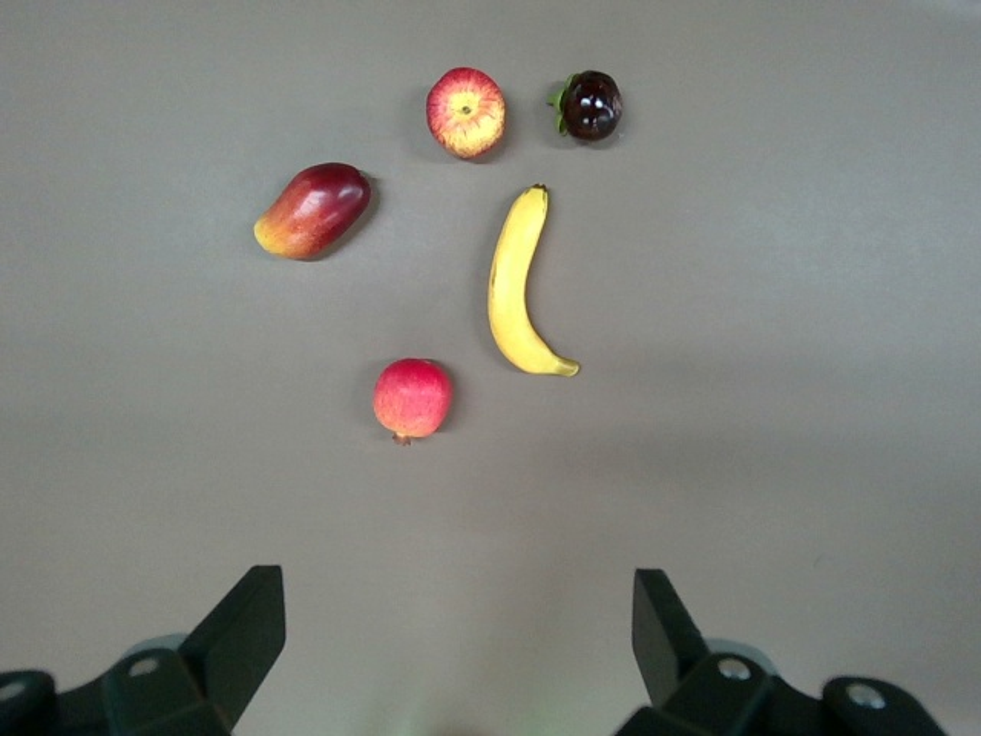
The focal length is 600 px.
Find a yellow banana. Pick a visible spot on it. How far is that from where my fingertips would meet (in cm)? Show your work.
Where the fingertips would meet: at (458, 599), depth ≈ 16.4 cm
Yellow banana: at (518, 284), depth ≈ 58.3 cm
Ahead = object depth − fingertip depth = 58.3 − 16.4 = 41.9 cm
Right of the fingertips ≈ 3.3 cm
Down from the fingertips ≈ -15.1 cm
Total distance = √(ahead² + right² + down²) = √(41.9² + 3.3² + (-15.1)²) = 44.7 cm
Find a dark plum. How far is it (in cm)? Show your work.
Pixel: (587, 103)
Edges: (590, 71), (590, 140)
Span in pixels = 140 − 71 = 69 px
True span ≈ 6.0 cm
Depth = focal length × true span ÷ span in pixels = 600 × 6.0 ÷ 69 = 52.2 cm
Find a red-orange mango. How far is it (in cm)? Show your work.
Pixel: (311, 212)
Edges: (272, 252), (355, 169)
Span in pixels = √((355 − 272)² + (252 − 169)²) = 117 px
True span ≈ 11.5 cm
Depth = focal length × true span ÷ span in pixels = 600 × 11.5 ÷ 117 = 59.0 cm
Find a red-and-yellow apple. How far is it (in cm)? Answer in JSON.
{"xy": [466, 112], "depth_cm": 53.0}
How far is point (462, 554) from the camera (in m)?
0.67
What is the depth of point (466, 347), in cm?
62.9
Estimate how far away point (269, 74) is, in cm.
58.9
